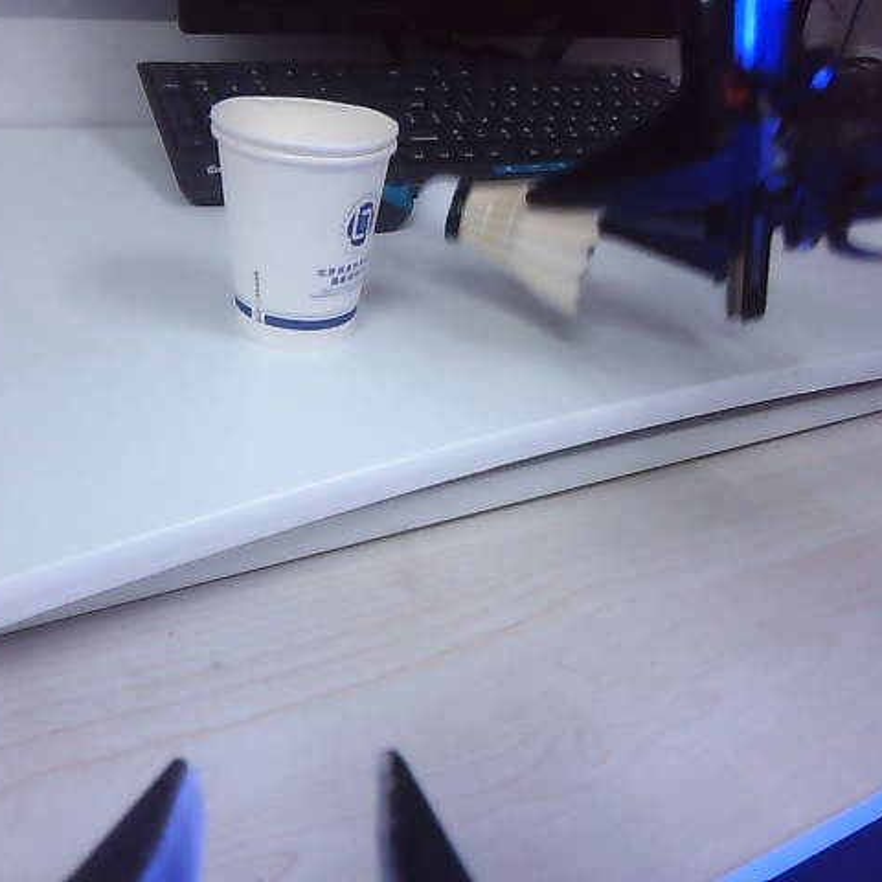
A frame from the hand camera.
- What is the Euclidean distance from the gripper fingertips to the cup (centimetres)?
- 25.3 cm.
